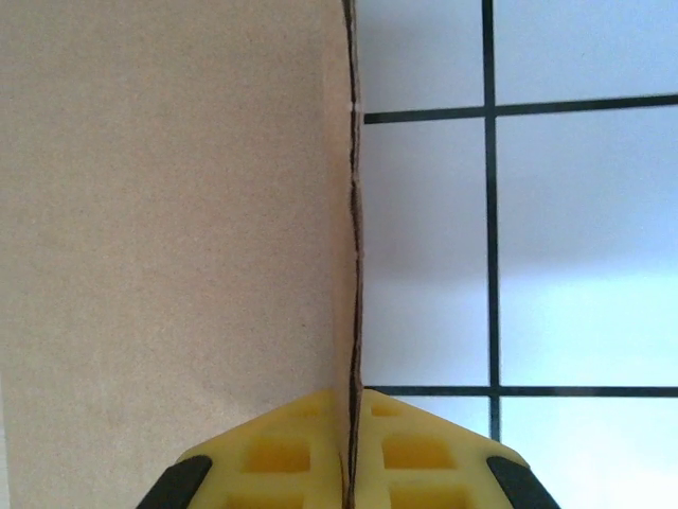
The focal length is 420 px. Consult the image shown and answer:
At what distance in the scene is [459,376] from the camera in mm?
152

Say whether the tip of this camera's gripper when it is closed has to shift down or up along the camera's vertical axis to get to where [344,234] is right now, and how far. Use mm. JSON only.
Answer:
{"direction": "up", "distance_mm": 43}

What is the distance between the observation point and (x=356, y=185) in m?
0.153

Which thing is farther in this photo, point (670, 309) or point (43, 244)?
point (43, 244)

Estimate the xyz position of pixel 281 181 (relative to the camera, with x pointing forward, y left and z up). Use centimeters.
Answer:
(15.3, 2.1, 2.8)

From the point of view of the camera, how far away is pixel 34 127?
0.537 feet

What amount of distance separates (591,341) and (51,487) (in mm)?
214

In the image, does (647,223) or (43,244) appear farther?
(43,244)

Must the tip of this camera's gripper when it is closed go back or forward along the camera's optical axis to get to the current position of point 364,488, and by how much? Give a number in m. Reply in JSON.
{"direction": "back", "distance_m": 0.037}

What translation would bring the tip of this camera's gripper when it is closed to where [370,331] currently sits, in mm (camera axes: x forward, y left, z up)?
(62, -10, 8)

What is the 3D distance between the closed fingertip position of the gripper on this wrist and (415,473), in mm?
36

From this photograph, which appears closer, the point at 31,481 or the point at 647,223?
the point at 647,223

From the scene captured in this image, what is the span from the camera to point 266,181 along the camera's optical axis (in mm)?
153

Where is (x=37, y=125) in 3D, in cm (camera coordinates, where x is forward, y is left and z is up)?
(16.4, 11.9, 5.3)

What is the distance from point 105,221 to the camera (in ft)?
0.528

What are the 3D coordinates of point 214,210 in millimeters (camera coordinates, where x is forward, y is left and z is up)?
(155, 46, 18)

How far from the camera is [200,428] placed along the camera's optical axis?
0.515 ft

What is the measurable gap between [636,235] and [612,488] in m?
0.089

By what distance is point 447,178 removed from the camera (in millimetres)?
149

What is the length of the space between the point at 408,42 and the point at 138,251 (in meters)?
0.126

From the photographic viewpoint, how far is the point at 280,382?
6.04 inches

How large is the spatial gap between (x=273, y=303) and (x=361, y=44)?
0.325 feet

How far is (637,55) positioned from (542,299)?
8.8 centimetres

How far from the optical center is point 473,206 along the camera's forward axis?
0.488 feet

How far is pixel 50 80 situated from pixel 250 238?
10.2 centimetres
